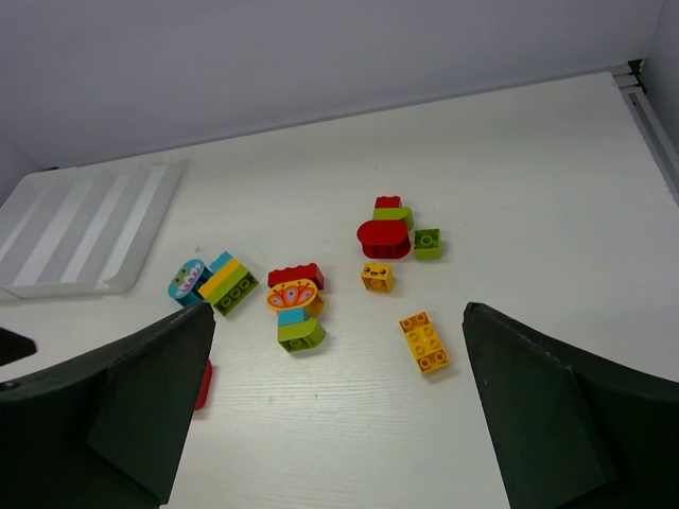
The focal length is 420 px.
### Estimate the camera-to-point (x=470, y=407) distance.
About 39.5 cm

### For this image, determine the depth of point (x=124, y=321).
About 58.3 cm

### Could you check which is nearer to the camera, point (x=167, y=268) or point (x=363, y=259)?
Point (x=363, y=259)

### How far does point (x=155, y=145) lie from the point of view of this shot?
About 86.7 cm

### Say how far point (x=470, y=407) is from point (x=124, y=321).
About 46.7 cm

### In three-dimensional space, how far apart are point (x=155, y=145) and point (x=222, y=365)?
About 56.7 cm

